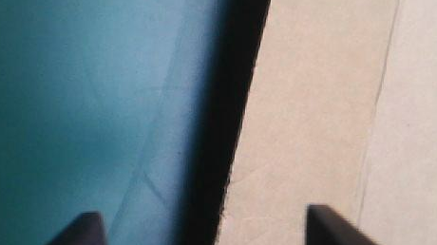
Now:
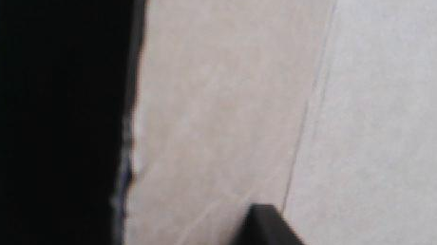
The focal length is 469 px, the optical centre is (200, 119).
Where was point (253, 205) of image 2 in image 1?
moved
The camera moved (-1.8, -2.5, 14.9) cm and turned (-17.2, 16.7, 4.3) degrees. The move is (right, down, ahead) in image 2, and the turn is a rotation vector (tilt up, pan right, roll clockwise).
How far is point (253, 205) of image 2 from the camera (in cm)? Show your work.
Match in image 1: it moved, so can't triangulate
Depth ≈ 11.4 cm
